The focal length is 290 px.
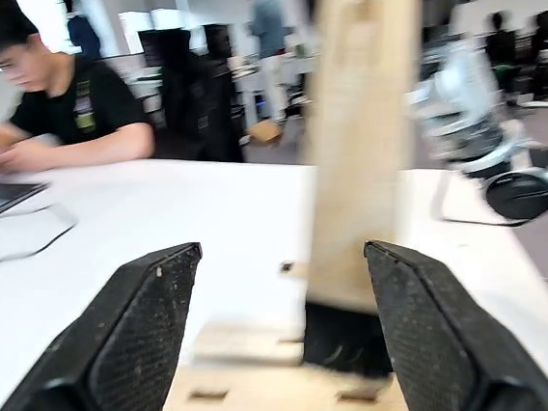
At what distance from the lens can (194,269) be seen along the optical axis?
9.6 cm

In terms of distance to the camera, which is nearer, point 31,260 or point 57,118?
point 31,260

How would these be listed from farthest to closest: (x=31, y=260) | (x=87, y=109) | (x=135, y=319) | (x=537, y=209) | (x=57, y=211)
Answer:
(x=87, y=109) → (x=57, y=211) → (x=31, y=260) → (x=537, y=209) → (x=135, y=319)

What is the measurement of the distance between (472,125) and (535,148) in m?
0.077

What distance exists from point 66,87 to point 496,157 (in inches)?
43.13

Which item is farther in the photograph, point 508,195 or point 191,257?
point 508,195

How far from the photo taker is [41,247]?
52.0cm

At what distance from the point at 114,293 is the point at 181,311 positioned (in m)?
0.027

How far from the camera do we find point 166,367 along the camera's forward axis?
0.072m

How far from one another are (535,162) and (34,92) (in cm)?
121.5

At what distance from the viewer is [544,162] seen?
11.05 inches

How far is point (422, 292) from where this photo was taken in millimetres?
63

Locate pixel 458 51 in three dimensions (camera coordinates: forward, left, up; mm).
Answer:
(243, -146, 121)

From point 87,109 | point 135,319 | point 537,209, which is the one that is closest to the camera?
point 135,319

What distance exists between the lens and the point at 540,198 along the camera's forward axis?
0.279 meters

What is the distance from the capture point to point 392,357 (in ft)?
0.258

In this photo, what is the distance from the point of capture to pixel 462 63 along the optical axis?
24.7 centimetres

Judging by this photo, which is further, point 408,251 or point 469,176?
point 469,176

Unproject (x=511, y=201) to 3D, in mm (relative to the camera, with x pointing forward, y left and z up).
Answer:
(288, -233, 4)

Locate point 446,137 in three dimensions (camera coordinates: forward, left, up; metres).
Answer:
(0.285, -0.163, 0.064)

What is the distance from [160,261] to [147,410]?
3.3cm

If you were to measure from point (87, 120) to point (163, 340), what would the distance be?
3.493 feet

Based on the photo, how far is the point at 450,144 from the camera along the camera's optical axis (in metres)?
0.289
